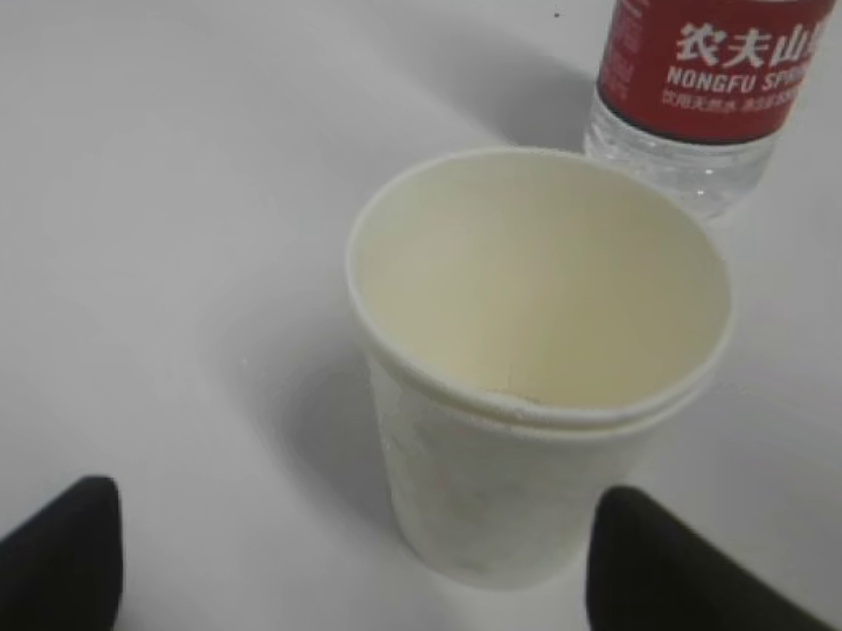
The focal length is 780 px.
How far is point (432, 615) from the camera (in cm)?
18.3
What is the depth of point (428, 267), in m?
0.178
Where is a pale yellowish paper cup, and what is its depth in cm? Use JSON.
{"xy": [542, 301], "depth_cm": 19.1}
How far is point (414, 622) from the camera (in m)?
0.182
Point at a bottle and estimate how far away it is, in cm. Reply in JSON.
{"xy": [716, 32], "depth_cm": 22.9}
